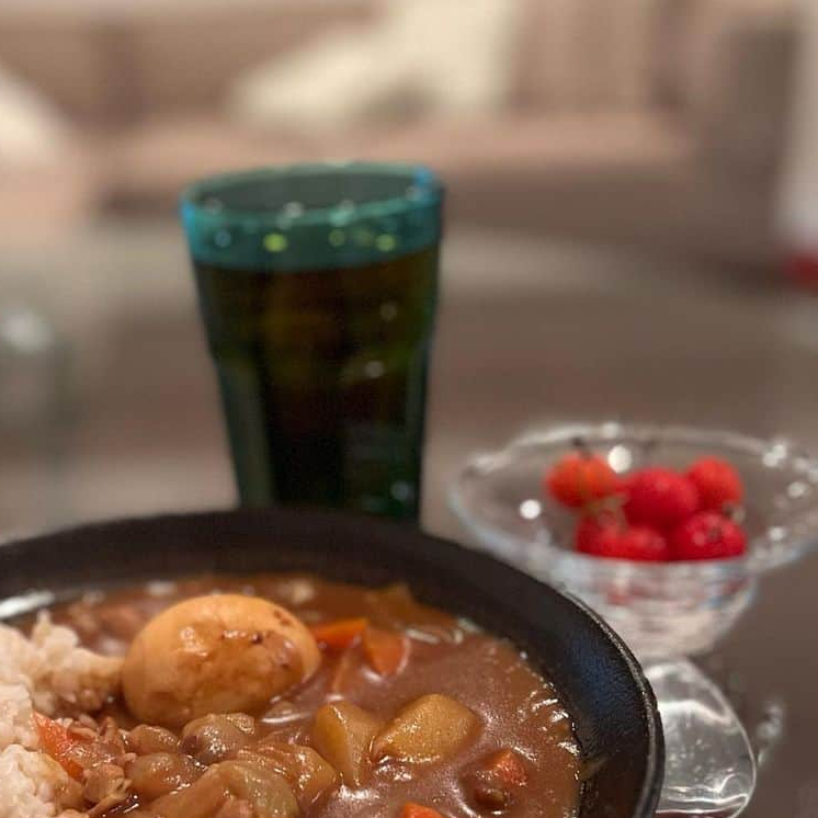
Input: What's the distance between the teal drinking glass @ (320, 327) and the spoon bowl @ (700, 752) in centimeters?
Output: 18
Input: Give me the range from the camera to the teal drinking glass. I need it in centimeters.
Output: 60
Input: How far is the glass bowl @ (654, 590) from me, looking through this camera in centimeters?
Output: 56
